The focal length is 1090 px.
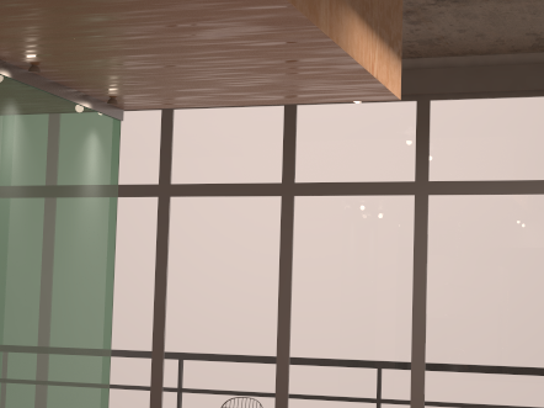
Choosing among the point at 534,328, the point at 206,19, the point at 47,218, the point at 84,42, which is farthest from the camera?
the point at 534,328

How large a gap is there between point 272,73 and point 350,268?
3.10 meters

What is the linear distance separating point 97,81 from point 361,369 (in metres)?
3.36

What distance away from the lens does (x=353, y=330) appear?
25.8ft

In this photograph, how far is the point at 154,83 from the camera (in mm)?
5398

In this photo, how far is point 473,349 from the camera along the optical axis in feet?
24.8

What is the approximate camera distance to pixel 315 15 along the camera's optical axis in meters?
4.23

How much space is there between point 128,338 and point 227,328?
0.83 metres

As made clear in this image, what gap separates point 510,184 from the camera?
299 inches

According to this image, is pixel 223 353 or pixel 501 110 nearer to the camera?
pixel 501 110

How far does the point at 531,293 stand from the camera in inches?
294

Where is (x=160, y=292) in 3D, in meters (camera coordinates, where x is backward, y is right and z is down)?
(-8.42, -0.86, 0.69)

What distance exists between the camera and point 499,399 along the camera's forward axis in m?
7.47

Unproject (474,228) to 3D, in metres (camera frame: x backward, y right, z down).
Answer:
(-7.65, 1.43, 0.18)

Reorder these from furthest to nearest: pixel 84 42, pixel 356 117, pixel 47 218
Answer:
pixel 356 117 → pixel 47 218 → pixel 84 42

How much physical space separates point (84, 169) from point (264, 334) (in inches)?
110

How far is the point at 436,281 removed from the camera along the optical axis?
770 centimetres

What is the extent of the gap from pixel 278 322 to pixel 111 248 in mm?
2357

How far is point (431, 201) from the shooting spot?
25.5 ft

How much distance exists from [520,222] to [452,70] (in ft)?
3.91

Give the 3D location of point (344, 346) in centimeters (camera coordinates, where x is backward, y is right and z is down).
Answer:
(-788, 52, 104)

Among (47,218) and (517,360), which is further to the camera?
(517,360)

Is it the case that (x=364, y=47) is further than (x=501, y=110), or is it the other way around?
(x=501, y=110)
